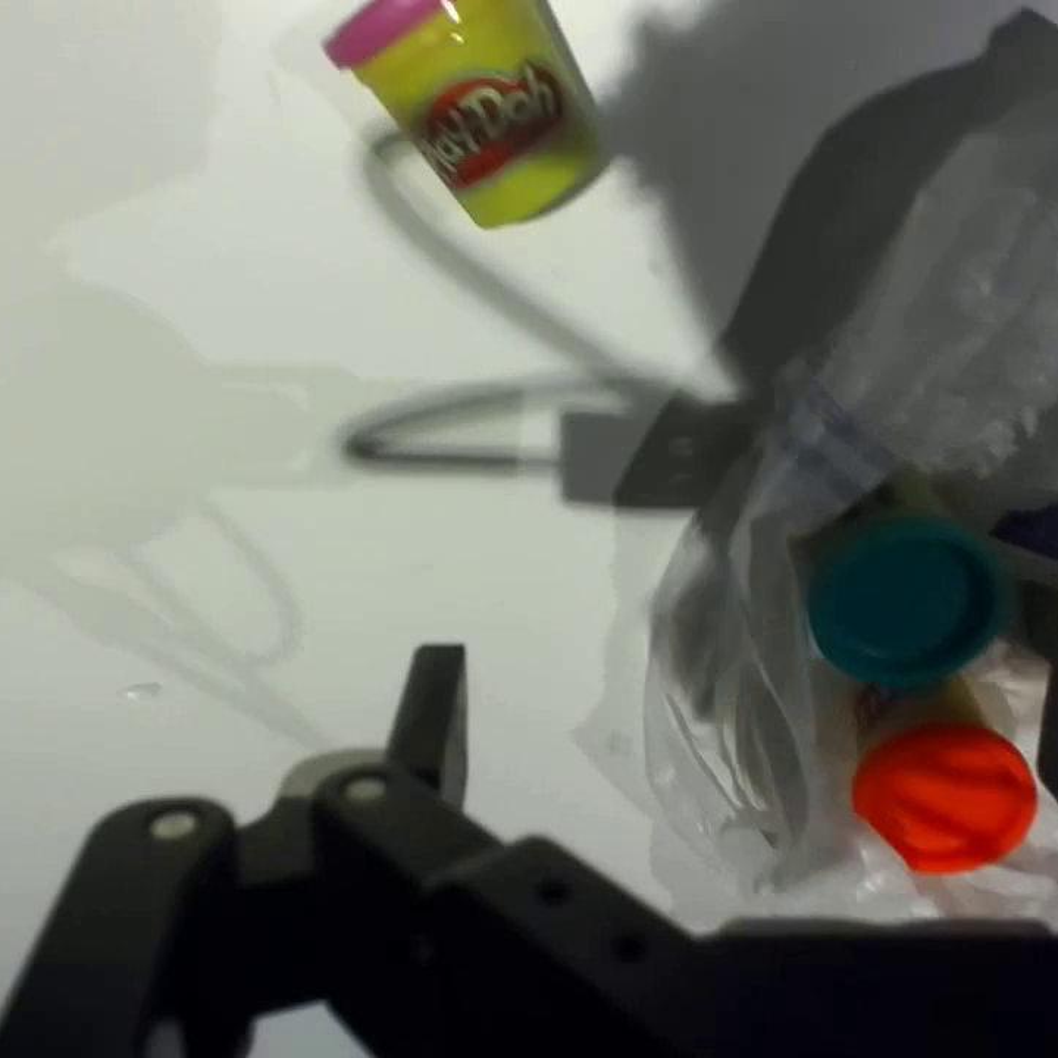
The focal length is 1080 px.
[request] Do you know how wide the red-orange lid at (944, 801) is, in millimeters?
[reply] 52mm
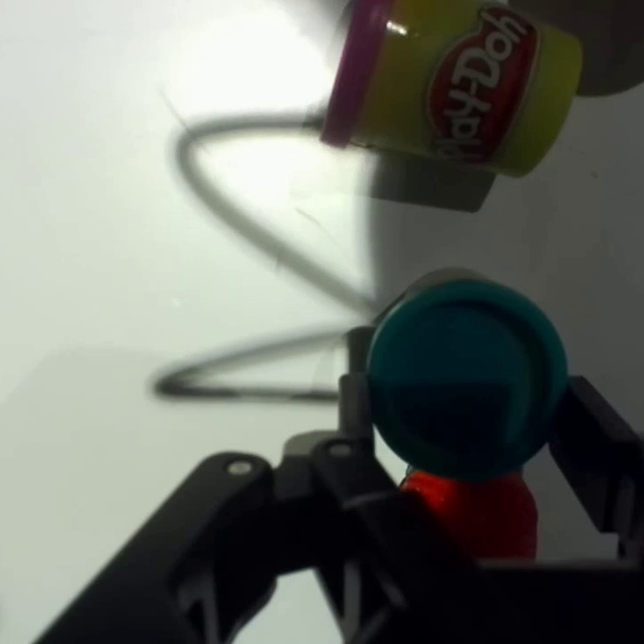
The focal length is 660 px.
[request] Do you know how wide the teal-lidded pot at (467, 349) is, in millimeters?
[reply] 48mm
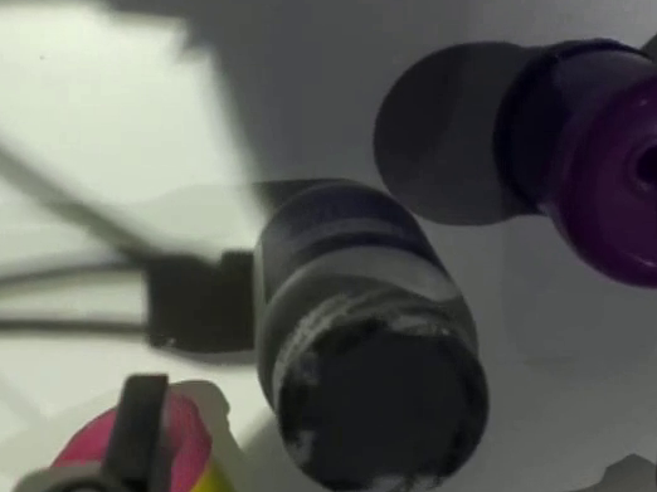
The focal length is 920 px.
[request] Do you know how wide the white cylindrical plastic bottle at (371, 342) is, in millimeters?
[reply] 44mm
